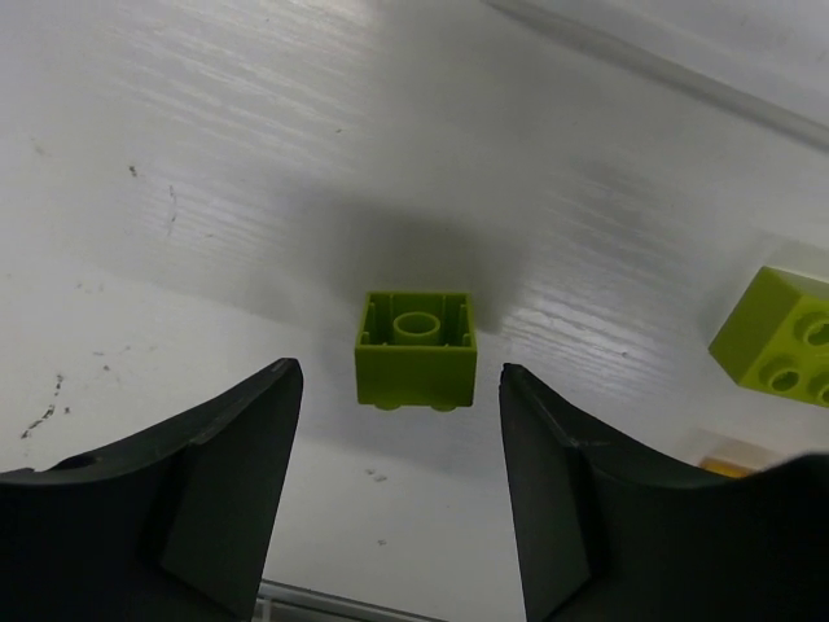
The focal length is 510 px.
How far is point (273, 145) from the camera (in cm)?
13.5
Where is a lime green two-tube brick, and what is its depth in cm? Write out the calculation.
Pixel: (770, 344)
Edge pixels: (765, 392), (794, 275)
Size in pixels = √((794 - 765)² + (392 - 275)²) = 121 px
Physical size ≈ 3.4 cm
Depth = focal length × physical size / size in pixels = 510 × 3.4 / 121 = 14.3 cm
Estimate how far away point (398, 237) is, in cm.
14.7
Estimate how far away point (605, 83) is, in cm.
12.5
